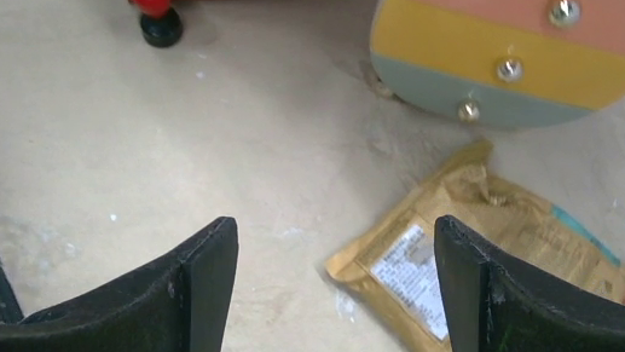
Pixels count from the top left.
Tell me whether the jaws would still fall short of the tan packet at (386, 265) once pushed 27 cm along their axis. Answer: no
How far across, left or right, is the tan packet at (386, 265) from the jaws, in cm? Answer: right by 4.3 cm
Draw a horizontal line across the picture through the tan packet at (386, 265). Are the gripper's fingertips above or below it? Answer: above
